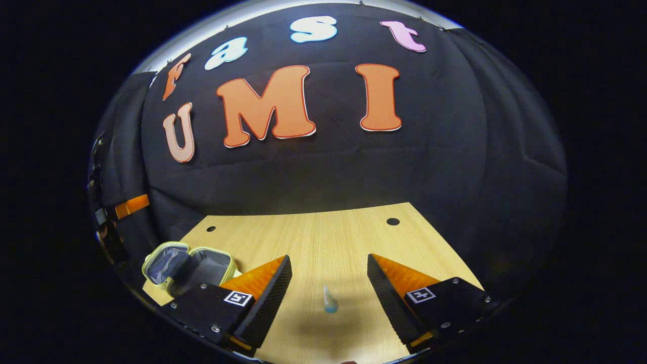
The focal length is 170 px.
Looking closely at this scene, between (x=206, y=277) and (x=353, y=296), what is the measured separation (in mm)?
408

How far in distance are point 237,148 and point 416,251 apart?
2.277 feet

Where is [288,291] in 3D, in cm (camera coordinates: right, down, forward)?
(-8.4, 28.6, 30.4)

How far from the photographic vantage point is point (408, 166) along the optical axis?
55.8 cm

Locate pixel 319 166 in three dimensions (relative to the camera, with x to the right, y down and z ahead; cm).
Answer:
(-1.4, -7.9, 55.7)

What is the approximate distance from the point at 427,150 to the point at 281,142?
0.546 metres

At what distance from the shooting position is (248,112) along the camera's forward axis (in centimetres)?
45.1

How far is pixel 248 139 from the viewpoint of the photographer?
0.496 m

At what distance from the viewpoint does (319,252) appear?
44.1cm

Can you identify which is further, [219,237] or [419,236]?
[219,237]

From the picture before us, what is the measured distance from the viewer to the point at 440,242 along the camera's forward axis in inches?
14.63

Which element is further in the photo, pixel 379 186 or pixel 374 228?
pixel 379 186

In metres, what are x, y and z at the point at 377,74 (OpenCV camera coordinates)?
(0.182, -0.429, 0.398)

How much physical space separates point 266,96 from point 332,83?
21.8 centimetres

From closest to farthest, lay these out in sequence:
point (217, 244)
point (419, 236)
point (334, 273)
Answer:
point (334, 273) < point (419, 236) < point (217, 244)

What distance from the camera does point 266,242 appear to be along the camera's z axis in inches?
19.70

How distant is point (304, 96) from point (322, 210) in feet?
1.600

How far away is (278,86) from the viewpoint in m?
0.416

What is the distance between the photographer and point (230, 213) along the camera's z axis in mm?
659

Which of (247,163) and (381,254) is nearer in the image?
(381,254)

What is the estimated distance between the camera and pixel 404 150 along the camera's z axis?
528mm

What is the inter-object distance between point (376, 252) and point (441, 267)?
0.200 meters

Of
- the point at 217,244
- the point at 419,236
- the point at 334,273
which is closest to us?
the point at 334,273
